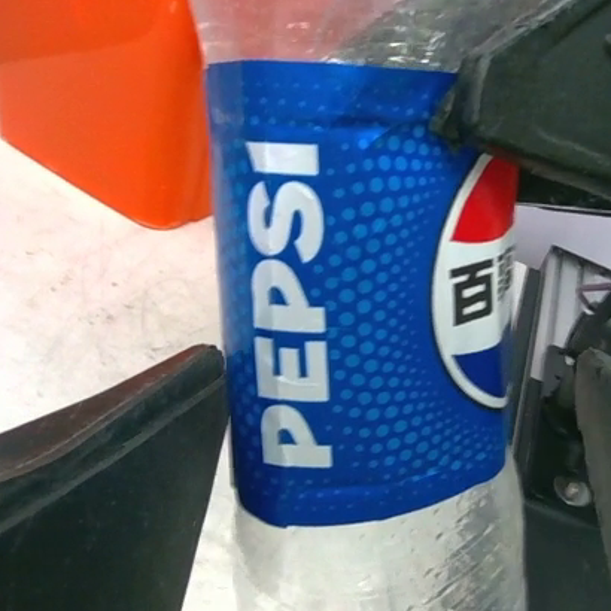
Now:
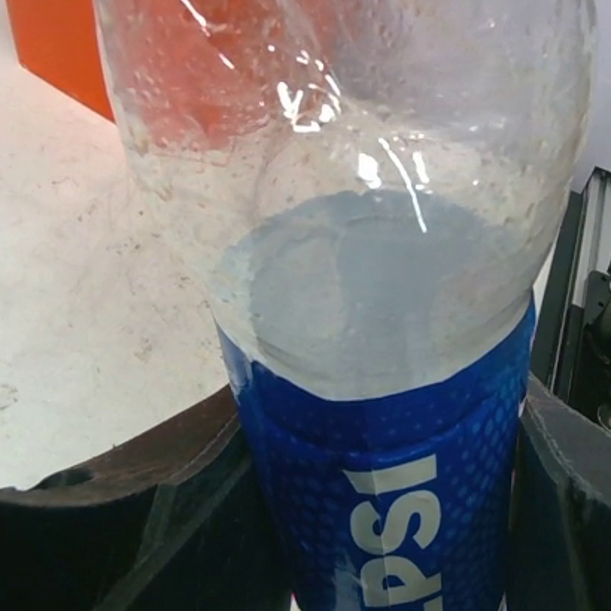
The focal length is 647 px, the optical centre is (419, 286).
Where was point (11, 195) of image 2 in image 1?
out of view
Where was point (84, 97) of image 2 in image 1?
[62, 170]
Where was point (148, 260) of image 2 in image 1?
[119, 330]
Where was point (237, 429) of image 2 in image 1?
on the gripper
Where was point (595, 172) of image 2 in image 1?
[553, 250]
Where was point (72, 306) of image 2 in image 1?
[42, 375]
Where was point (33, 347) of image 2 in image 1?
[1, 417]
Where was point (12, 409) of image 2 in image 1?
out of view
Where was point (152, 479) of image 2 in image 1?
on the gripper
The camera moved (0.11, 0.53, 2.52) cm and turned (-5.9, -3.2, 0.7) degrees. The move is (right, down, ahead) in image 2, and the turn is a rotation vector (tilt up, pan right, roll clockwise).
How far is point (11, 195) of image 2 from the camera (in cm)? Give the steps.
Match in image 1: out of view, so can't triangulate
Depth ≈ 49.6 cm
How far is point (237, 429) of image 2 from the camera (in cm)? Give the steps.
Match in image 1: it moves with the camera, so can't triangulate
Depth ≈ 9.3 cm
